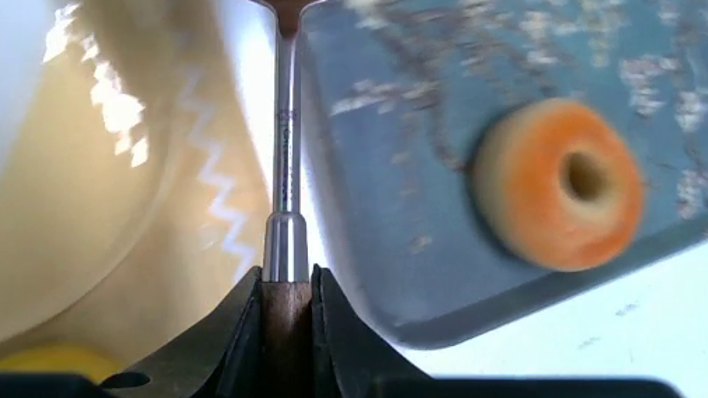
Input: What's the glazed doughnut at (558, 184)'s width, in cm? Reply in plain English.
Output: In reality, the glazed doughnut at (558, 184) is 8.0 centimeters wide.
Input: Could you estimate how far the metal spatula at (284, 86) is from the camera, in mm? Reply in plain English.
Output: From where the picture was taken, the metal spatula at (284, 86) is about 124 millimeters away.
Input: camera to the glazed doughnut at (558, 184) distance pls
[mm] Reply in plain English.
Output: The camera is separated from the glazed doughnut at (558, 184) by 267 millimeters.
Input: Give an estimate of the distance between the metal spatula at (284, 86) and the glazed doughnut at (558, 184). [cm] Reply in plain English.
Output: The Euclidean distance from the metal spatula at (284, 86) to the glazed doughnut at (558, 184) measures 19.1 centimeters.
